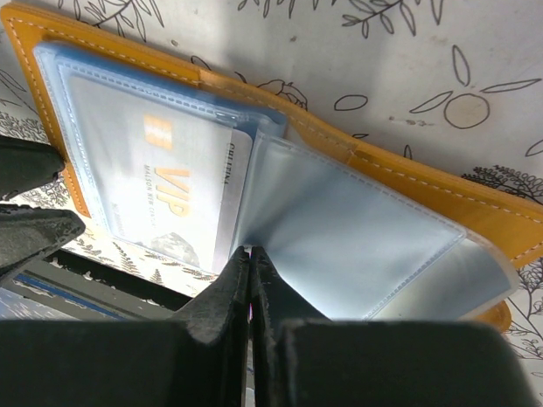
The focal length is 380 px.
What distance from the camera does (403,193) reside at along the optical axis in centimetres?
10.4

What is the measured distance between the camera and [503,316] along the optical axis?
0.135 m

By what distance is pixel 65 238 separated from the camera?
13.0cm

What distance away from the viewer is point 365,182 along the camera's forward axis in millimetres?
96

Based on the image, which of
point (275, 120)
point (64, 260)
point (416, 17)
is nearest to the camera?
point (416, 17)

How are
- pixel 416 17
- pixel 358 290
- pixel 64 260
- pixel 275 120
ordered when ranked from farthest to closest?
pixel 64 260
pixel 358 290
pixel 275 120
pixel 416 17

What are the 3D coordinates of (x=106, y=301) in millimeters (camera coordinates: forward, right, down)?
(295, -133, 79)

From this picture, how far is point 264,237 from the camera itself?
131 mm

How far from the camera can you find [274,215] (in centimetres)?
12.1

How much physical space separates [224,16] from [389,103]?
0.143 ft

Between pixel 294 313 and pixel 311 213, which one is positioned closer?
pixel 294 313

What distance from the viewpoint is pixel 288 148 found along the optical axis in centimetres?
9.8

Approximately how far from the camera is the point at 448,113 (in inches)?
3.48

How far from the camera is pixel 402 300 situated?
11.9 centimetres

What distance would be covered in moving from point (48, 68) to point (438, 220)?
11.2 centimetres

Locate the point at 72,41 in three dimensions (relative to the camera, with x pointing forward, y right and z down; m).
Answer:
(0.099, -0.054, -0.044)

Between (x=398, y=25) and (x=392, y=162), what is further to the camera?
(x=392, y=162)

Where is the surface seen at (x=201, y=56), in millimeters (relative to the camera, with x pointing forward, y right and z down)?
(96, -18, -38)

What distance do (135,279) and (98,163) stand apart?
0.456 ft

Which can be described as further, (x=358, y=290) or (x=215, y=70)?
(x=358, y=290)

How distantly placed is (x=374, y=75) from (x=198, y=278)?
5.89 inches

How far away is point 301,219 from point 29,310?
1.403 ft
